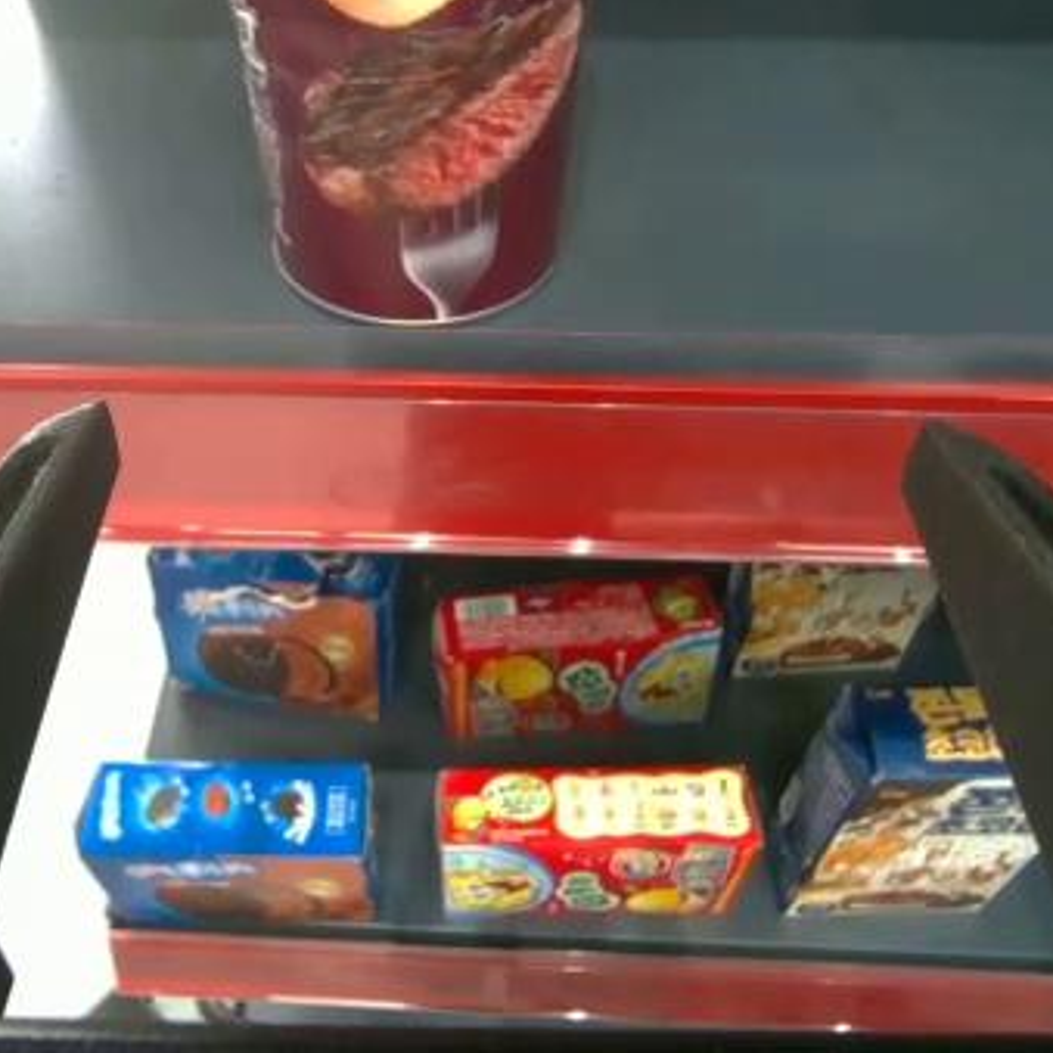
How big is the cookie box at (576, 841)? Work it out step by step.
Actual size ≈ 13.2 cm
Opposite edges: (442, 841), (759, 841)
Size in pixels = 759 - 442 = 317 px
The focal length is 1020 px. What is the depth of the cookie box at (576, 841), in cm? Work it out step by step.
Distance = focal length × actual size / size in pixels = 1020 × 13.2 / 317 = 42.5 cm
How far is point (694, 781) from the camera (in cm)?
43.7
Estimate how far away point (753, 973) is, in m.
0.46
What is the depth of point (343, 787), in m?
0.43
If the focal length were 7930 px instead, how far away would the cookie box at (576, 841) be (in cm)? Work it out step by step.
Distance = focal length × actual size / size in pixels = 7930 × 13.2 / 317 = 330.2 cm
